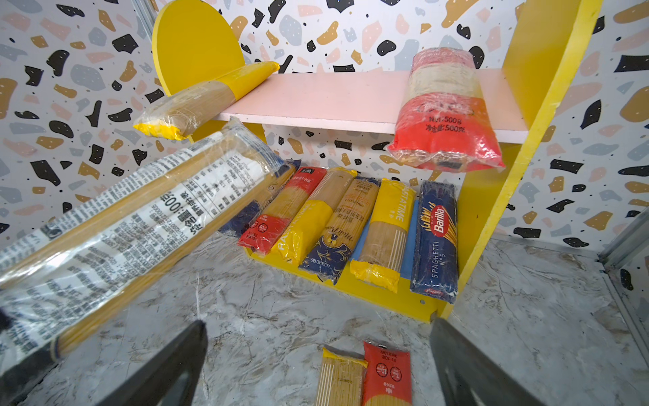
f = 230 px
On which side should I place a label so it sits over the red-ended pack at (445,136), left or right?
Right
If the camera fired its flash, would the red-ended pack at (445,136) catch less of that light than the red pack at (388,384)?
No
